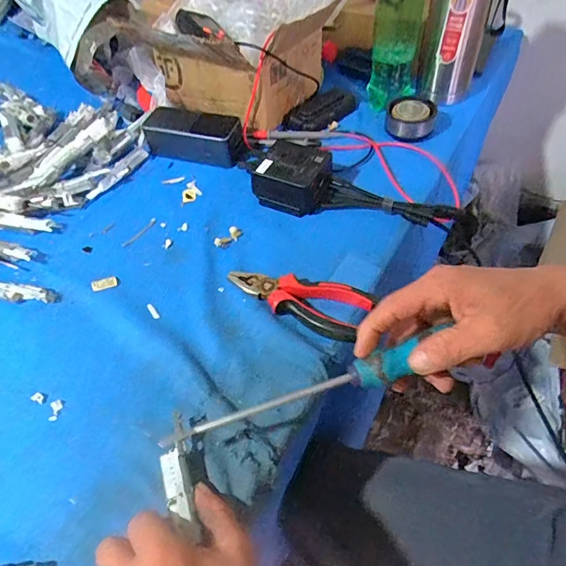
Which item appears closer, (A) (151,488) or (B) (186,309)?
(A) (151,488)

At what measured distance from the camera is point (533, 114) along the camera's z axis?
107.6 cm

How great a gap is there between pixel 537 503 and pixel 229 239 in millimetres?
410

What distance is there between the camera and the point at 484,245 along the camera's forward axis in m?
1.038

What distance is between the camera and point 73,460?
1.219 ft

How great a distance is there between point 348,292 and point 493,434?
640 millimetres

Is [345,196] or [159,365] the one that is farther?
[345,196]

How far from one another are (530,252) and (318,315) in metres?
0.821

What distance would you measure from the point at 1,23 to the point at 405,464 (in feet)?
3.730

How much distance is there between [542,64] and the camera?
924 mm

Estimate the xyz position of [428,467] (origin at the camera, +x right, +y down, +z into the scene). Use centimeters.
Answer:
(15.4, 19.4, 47.0)

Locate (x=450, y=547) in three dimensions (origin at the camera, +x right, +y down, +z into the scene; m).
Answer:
(0.155, 0.245, 0.413)

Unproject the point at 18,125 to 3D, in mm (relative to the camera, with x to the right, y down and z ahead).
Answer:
(-398, -237, 670)

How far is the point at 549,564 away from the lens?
38.3cm

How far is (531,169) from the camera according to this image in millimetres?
1009

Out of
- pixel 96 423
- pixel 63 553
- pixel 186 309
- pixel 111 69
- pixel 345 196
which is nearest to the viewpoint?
pixel 63 553

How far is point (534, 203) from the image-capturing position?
3.364ft

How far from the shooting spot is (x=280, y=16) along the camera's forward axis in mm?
658

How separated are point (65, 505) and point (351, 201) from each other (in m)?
0.412

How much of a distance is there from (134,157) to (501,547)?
61.1 cm

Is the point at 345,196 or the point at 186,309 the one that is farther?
the point at 345,196

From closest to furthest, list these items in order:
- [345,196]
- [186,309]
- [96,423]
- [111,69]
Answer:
[96,423] → [186,309] → [345,196] → [111,69]

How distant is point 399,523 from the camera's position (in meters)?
0.439
